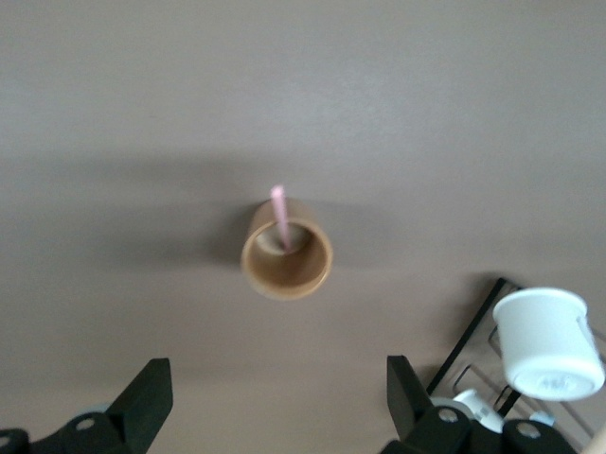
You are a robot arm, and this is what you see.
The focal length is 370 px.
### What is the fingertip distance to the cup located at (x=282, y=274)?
9.5 in from the fingertips.

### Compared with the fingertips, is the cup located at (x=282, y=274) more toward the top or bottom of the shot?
The cup located at (x=282, y=274) is nearer the top of the shot than the fingertips.

